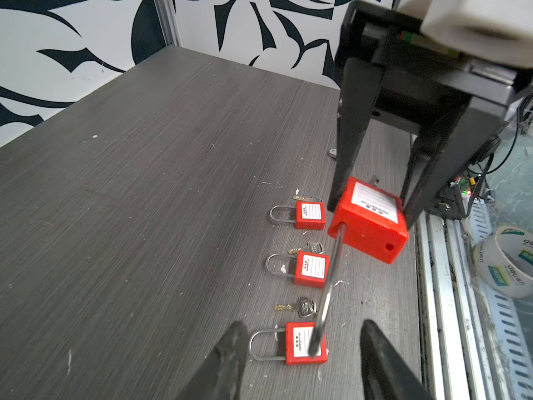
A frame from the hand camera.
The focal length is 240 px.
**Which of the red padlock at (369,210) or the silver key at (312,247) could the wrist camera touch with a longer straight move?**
the silver key

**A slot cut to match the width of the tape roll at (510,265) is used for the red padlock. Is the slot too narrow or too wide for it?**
too wide

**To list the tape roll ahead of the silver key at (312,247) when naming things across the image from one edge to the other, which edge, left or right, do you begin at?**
right

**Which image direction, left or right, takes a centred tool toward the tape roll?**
right

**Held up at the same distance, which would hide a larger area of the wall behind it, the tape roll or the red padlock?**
the tape roll

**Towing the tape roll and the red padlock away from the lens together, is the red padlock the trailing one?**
yes

